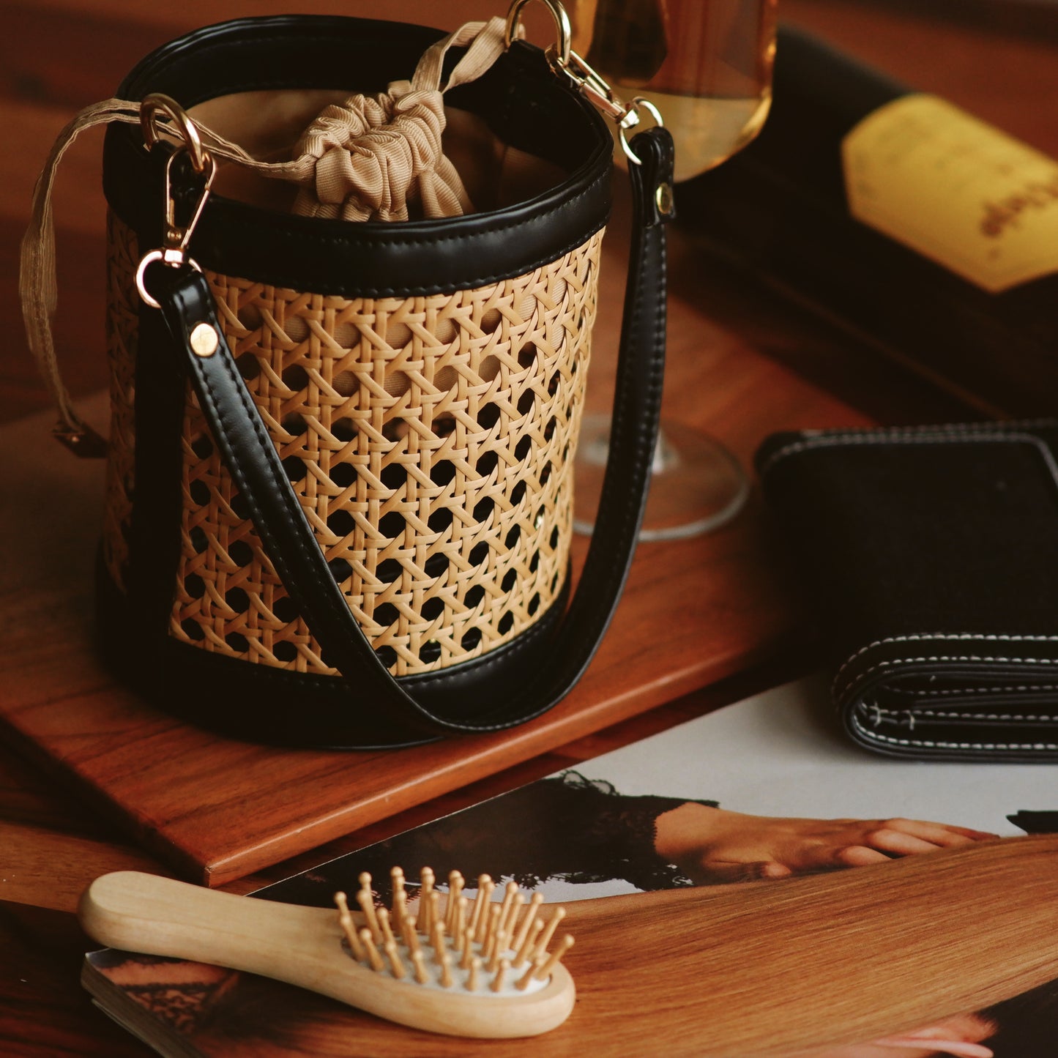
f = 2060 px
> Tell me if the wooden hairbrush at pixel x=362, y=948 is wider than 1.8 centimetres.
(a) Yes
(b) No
a
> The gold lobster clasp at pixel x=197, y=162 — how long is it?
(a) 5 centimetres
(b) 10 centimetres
a
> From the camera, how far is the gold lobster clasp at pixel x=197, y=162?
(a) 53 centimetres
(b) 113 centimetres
a
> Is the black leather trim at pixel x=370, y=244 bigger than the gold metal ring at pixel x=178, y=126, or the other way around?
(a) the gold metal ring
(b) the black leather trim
b
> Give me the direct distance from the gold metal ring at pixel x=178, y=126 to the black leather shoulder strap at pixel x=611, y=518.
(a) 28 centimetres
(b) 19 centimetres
b
